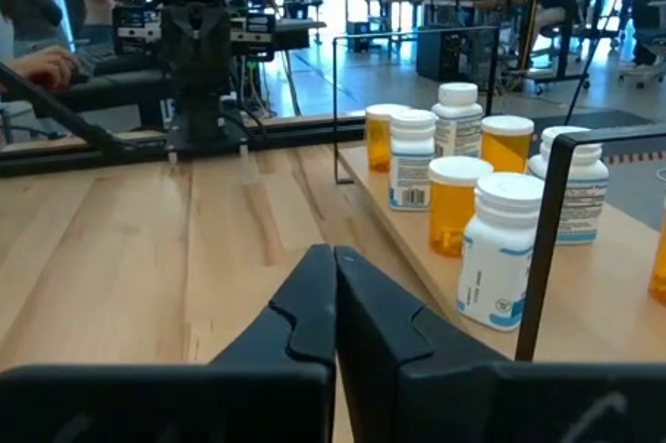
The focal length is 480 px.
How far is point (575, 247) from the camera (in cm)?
36.0
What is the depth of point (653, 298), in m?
0.300
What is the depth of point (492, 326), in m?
0.280
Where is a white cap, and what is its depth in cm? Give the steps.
Pixel: (452, 170)
Edges: (429, 170), (492, 170)
Size in pixels = 492 − 429 = 63 px
Real size ≈ 4.3 cm
Distance from the camera = focal length × real size / size in pixels = 480 × 4.3 / 63 = 32.8 cm
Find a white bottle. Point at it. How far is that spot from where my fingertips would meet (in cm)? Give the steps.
Where the fingertips would meet: at (338, 264), depth ≈ 10.9 cm
White bottle: at (508, 192), depth ≈ 26.1 cm
Forward = object depth − fingertip depth = 26.1 − 10.9 = 15.2 cm
Right of the fingertips ≈ 10.9 cm
Down from the fingertips ≈ -1.4 cm
Straight-line distance = √(forward² + right² + down²) = √(15.2² + 10.9² + (-1.4)²) = 18.8 cm
